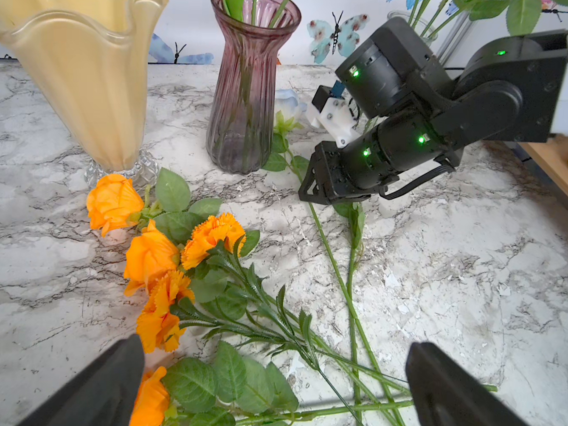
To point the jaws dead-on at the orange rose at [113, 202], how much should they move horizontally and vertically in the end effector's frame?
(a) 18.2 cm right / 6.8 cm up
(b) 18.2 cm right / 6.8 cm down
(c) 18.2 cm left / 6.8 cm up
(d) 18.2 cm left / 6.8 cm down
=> (d) 18.2 cm left / 6.8 cm down
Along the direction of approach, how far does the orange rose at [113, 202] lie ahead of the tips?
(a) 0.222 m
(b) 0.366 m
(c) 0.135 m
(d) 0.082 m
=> (a) 0.222 m
